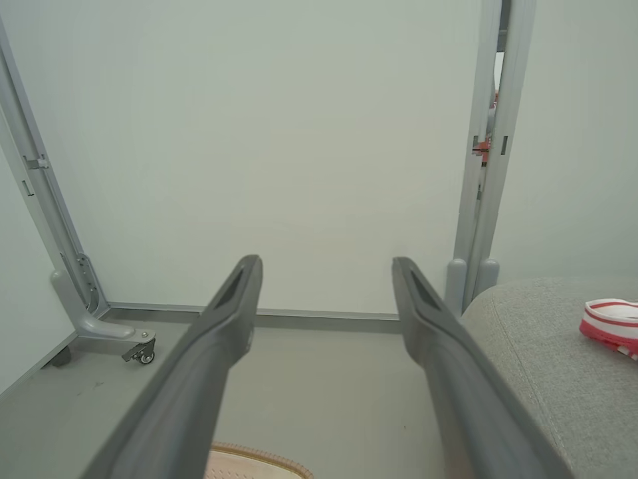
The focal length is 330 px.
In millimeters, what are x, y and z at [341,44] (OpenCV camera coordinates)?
(41, -352, 583)

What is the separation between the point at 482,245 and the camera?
701 millimetres

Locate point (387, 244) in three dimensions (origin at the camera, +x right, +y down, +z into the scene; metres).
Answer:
(0.155, 0.012, 0.732)

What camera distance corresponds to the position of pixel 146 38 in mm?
618

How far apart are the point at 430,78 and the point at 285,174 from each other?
1.094ft

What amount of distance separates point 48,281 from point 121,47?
0.543 meters

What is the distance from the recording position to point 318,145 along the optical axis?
663mm

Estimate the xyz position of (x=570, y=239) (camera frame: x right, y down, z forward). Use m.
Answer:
(0.521, 0.001, 0.667)

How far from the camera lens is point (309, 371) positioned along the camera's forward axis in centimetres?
75.4

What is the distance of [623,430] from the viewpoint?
243 mm

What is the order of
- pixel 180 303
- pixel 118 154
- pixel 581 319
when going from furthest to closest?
pixel 180 303
pixel 118 154
pixel 581 319

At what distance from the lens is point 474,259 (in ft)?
2.353

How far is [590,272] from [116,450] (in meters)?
0.884

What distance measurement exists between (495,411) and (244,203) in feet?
2.352

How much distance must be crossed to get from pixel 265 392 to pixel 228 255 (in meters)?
0.327

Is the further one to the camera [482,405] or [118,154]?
[118,154]

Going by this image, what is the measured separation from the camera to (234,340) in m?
0.084

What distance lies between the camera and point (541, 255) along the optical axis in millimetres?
691

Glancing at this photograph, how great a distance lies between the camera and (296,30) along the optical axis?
1.909 ft

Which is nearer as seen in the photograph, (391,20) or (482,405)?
(482,405)

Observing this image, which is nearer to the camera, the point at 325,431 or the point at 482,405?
the point at 482,405

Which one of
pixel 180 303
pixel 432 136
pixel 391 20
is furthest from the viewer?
pixel 180 303

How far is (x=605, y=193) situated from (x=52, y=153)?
3.942 ft
